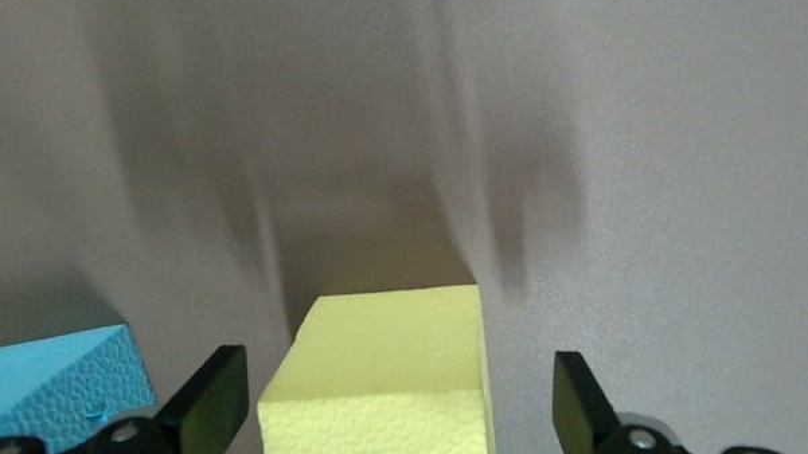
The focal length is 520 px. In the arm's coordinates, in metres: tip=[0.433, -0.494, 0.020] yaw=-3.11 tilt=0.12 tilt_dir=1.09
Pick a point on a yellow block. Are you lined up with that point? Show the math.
Yellow block: pixel (371, 409)
Going straight down, the gripper lands at: (401, 377)
Error right in the picture ≈ -0.002 m
Error up in the picture ≈ 0.016 m, ignoring height (the point only appears below the landing spot because of the viewpoint)
Picture right, in the arm's axes = (cos(yaw), sin(yaw)) = (cos(-3.11), sin(-3.11)) = (-1.000, -0.032)
Picture up, in the arm's axes = (-sin(yaw), cos(yaw)) = (0.032, -1.000)
Move = error right × picture right + error up × picture up = -0.002 × (-1.000, -0.032) + 0.016 × (0.032, -1.000) = (0.003, -0.016) m
Target = tip + move = (0.433, -0.494) + (0.003, -0.016) = (0.436, -0.510) m
Distance to move = √(0.003² + (-0.016)²) = 0.016 m
Lined up (within 0.02 m)? 0.016 < 0.02, so yes
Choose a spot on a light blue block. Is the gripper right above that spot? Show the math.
Light blue block: pixel (63, 383)
Going straight down, the gripper lands at: (401, 377)
Error right in the picture ≈ -0.110 m
Error up in the picture ≈ -0.003 m
Picture right, in the arm's axes = (cos(yaw), sin(yaw)) = (cos(-3.11), sin(-3.11)) = (-1.000, -0.032)
Picture up, in the arm's axes = (-sin(yaw), cos(yaw)) = (0.032, -1.000)
Move = error right × picture right + error up × picture up = -0.110 × (-1.000, -0.032) + (-0.003) × (0.032, -1.000) = (0.110, 0.007) m
Target = tip + move = (0.433, -0.494) + (0.110, 0.007) = (0.543, -0.487) m
Distance to move = √(0.110² + 0.007²) = 0.110 m
Lined up (within 0.02 m)? 0.110 ≥ 0.02, so no
